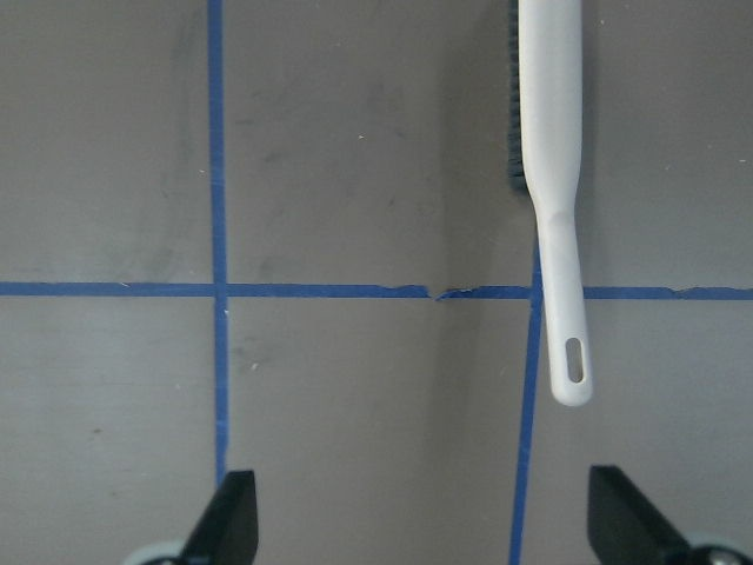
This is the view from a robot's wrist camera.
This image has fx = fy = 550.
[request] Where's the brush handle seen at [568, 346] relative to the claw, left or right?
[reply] Right
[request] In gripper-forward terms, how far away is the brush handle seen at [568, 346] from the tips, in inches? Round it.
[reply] Approximately 8in
